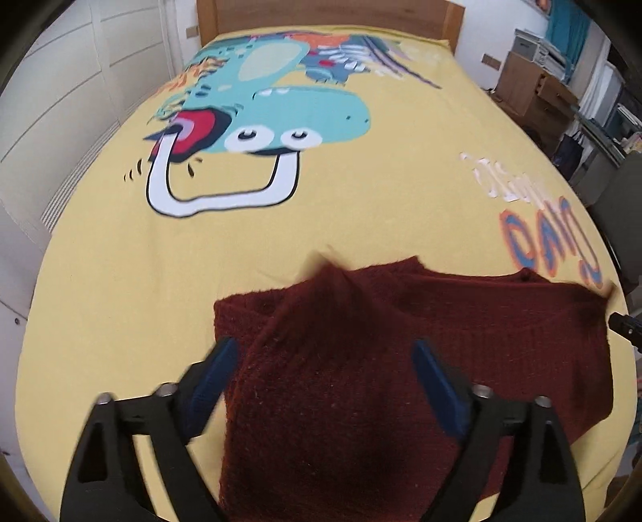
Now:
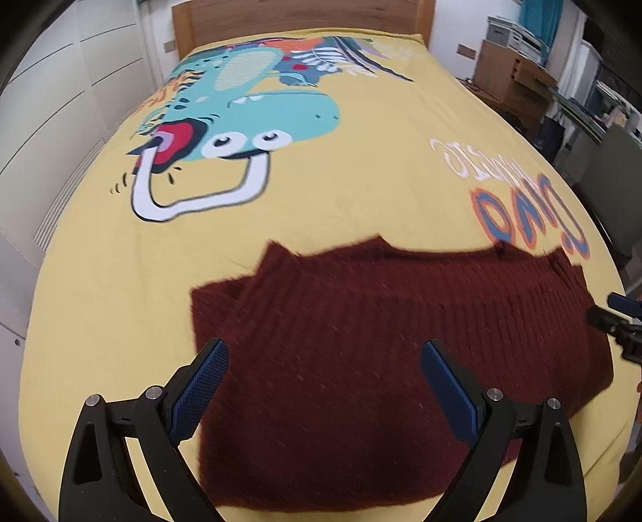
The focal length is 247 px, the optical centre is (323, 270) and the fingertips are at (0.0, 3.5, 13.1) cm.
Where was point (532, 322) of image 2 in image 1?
[547, 353]
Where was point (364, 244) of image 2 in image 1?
[401, 264]
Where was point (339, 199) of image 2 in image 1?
[372, 211]
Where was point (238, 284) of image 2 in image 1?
[266, 299]
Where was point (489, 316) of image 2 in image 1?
[511, 346]
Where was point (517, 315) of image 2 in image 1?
[536, 346]
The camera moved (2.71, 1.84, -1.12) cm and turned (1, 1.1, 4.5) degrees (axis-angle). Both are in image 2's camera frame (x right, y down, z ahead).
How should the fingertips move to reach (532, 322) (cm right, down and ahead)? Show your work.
Match in image 1: (547, 353)
Lens distortion: too large to triangulate
Depth ≈ 19.7 cm
Right of the camera ≈ 23.4 cm
Down from the camera ≈ 5.8 cm
Offset = (right, down, depth) - fingertips = (23.4, 5.8, 19.7) - (0.0, 3.5, 13.1) = (23.4, 2.3, 6.6) cm
Between the fingers? no
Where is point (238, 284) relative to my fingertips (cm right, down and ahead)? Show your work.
Match in image 1: (266, 299)
Lens distortion: too large to triangulate
Depth ≈ 21.3 cm
Right of the camera ≈ -7.6 cm
Down from the camera ≈ 1.3 cm
Offset = (right, down, depth) - fingertips = (-7.6, 1.3, 21.3) - (0.0, 3.5, 13.1) = (-7.6, -2.2, 8.2) cm
Between the fingers? no
